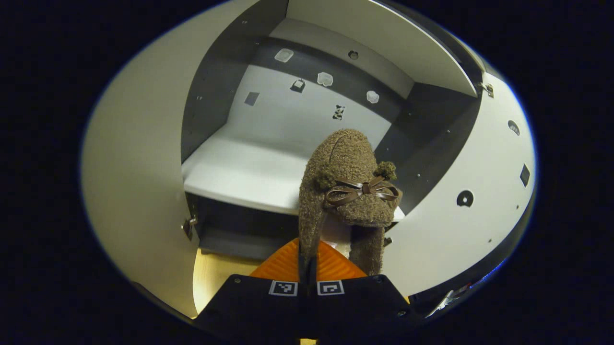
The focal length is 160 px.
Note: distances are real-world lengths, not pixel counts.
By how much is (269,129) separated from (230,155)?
0.182 m

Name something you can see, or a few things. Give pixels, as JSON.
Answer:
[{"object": "brown fuzzy shoe", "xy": [343, 167]}]

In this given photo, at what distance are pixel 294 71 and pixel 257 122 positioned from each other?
0.618 feet

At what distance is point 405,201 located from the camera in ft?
1.154

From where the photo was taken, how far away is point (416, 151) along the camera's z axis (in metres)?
0.343

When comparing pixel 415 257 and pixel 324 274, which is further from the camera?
pixel 415 257

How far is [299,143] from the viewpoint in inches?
17.65

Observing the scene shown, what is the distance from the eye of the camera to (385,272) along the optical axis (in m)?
0.327

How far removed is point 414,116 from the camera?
35.2 centimetres

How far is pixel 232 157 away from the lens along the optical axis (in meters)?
0.260

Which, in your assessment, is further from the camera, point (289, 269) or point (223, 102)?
point (223, 102)

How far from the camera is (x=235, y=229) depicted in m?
0.362

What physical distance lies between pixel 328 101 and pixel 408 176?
12.60 inches

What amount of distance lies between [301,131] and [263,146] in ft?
0.445

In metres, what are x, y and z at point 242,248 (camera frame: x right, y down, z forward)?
(-0.168, 0.220, 0.334)

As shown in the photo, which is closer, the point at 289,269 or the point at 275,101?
the point at 289,269

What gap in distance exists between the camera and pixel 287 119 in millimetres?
394

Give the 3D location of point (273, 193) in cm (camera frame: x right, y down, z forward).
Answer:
(-5.3, 3.3, 23.4)
